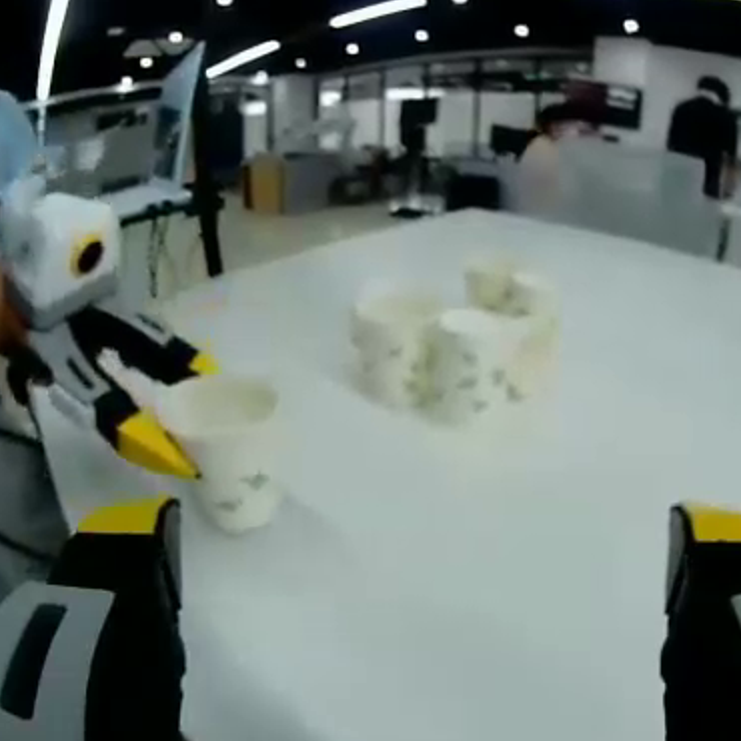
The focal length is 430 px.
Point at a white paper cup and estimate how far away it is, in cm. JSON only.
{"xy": [471, 345], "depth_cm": 30.9}
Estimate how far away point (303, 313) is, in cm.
54.2
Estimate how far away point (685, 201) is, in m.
0.938
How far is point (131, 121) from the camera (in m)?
4.537
